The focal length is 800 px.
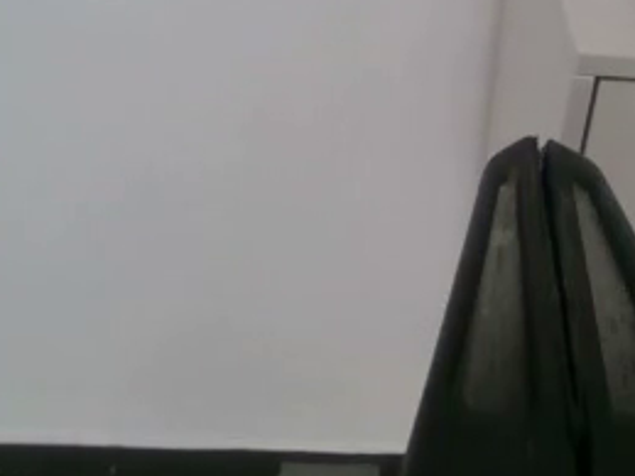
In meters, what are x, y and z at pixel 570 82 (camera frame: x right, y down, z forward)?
(0.109, -0.068, 0.333)

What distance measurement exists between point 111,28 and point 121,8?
0.020 meters

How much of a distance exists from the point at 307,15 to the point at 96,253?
13.37 inches

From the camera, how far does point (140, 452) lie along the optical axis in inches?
41.03

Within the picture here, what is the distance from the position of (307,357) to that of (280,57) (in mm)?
370

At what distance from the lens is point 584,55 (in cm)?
32.2

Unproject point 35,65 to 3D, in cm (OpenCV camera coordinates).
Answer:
(-23.0, -14.6, 71.5)

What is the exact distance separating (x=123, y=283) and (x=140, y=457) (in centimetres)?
28.5

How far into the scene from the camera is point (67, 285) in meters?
0.879

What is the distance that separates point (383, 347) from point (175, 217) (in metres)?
0.267

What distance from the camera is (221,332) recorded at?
0.905 meters

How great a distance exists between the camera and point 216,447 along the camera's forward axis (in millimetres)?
1039

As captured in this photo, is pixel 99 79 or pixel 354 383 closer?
pixel 99 79

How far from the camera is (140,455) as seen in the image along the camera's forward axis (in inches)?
41.11

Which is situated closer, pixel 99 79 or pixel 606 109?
pixel 606 109

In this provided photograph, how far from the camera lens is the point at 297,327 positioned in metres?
0.889

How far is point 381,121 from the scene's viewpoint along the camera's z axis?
710 millimetres

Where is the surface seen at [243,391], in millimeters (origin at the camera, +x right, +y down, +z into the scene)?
(-80, 176, 967)

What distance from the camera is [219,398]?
0.980 metres

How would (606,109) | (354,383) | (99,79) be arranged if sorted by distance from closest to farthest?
(606,109) → (99,79) → (354,383)

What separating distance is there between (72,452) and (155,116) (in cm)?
50.4

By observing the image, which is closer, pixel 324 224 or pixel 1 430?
pixel 324 224

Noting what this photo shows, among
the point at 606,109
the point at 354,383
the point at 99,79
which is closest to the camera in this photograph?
the point at 606,109
